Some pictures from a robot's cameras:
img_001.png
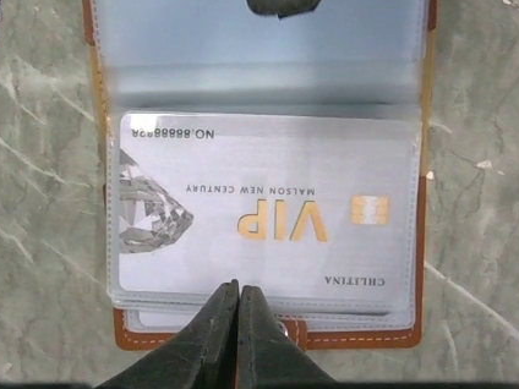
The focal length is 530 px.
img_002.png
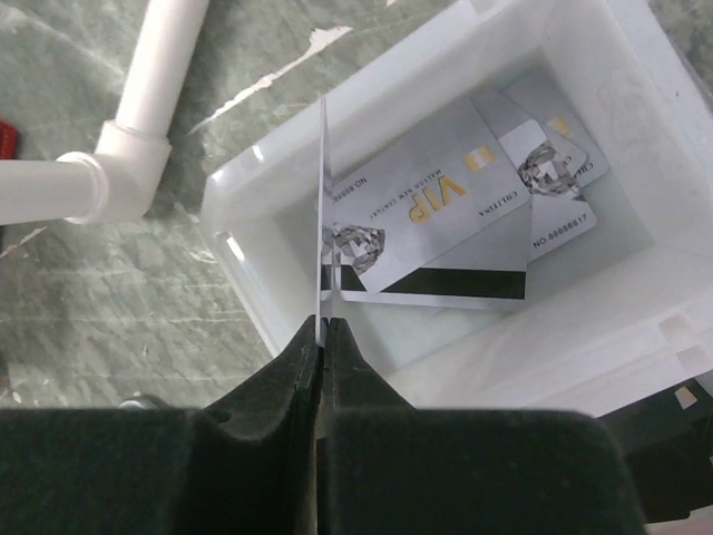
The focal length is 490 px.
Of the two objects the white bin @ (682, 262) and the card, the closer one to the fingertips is the card.
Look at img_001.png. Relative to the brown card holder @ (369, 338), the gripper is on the left.
